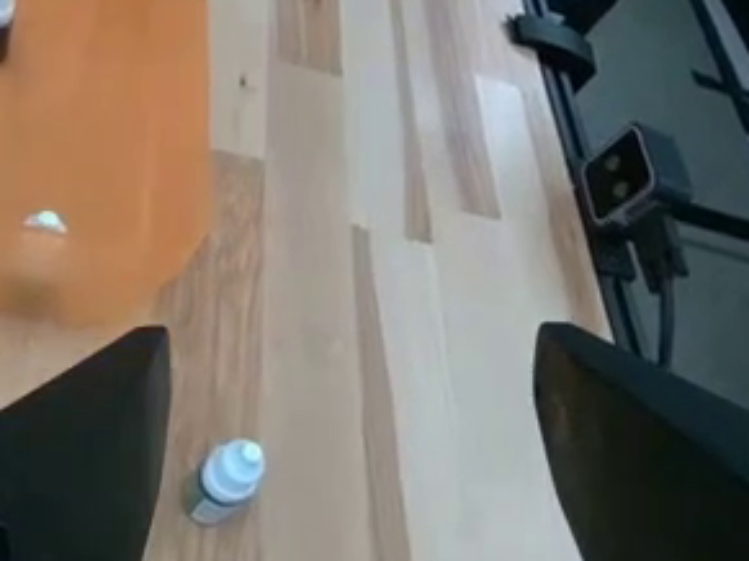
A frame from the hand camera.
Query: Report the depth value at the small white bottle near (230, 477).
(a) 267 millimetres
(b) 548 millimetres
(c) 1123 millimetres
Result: (a)
